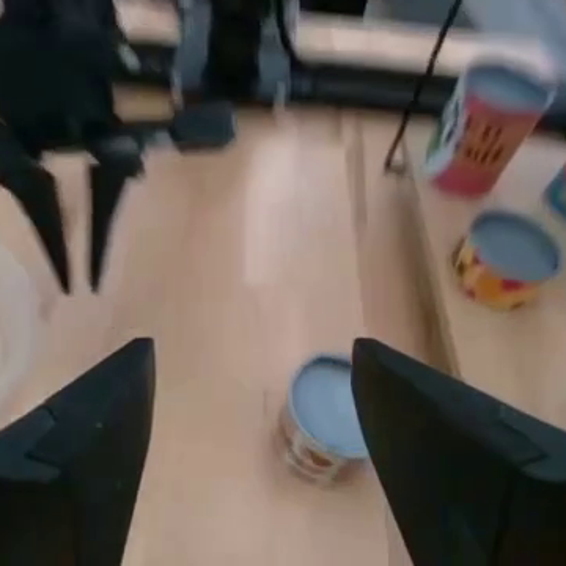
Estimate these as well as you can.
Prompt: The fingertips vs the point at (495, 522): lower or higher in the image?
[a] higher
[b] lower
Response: [a]

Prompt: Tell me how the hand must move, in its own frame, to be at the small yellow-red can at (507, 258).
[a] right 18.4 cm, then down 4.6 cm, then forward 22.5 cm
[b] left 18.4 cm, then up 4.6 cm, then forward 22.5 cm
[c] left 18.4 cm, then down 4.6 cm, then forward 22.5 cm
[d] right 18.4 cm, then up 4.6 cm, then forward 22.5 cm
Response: [a]

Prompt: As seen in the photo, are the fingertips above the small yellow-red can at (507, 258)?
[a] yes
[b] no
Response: [b]

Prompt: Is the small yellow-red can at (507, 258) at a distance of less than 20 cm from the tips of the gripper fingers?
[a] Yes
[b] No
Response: [b]

